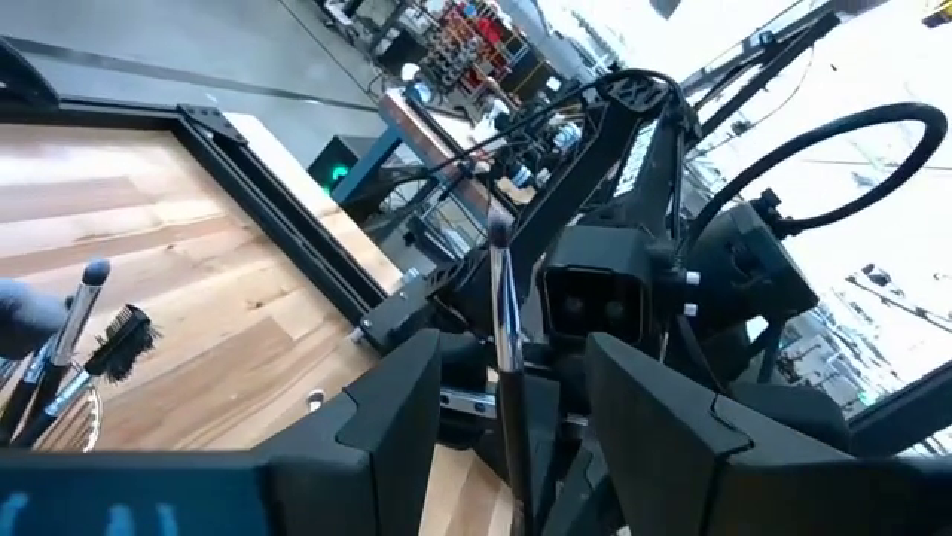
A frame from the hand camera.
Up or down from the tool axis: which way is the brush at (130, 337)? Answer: It's down.
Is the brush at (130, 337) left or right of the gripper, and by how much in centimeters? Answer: Just about 15.2 centimeters to the left.
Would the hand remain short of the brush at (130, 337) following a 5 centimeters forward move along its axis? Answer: Yes
